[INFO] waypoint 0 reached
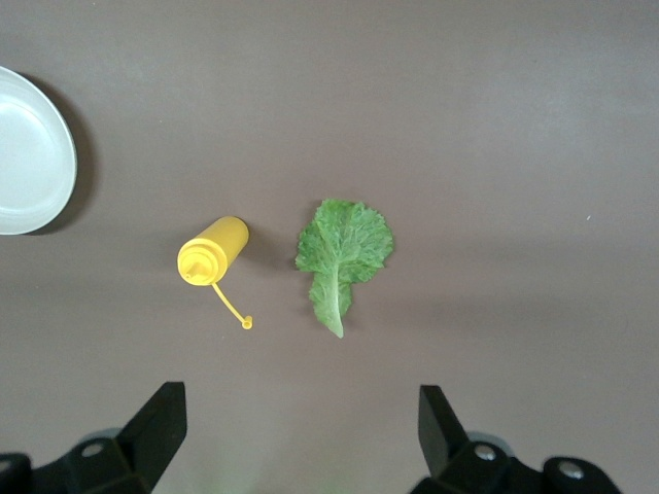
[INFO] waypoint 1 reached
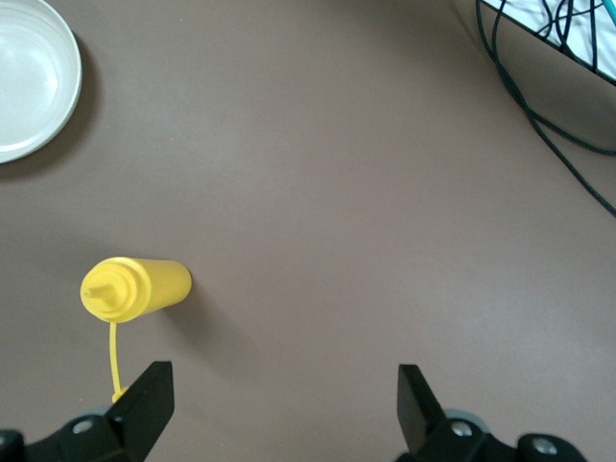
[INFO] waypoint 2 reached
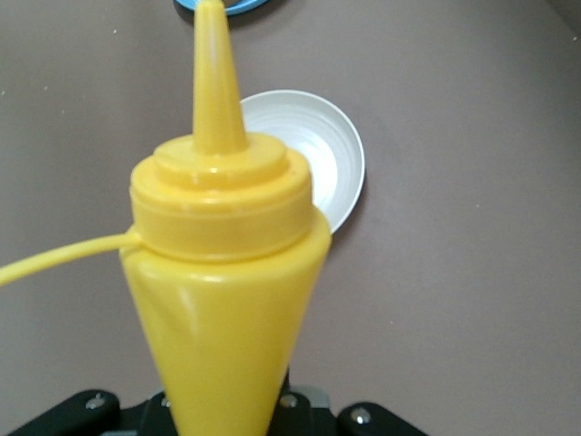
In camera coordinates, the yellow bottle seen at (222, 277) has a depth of 7.8 cm.
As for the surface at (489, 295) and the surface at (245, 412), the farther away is the surface at (489, 295).
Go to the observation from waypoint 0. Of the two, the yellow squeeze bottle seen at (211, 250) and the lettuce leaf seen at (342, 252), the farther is the lettuce leaf.
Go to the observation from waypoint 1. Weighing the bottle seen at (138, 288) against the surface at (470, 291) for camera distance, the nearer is the bottle seen at (138, 288).
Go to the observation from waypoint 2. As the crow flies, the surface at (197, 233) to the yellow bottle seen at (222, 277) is 0.9 cm.
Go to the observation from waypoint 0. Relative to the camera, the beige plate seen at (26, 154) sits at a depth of 48.4 cm.
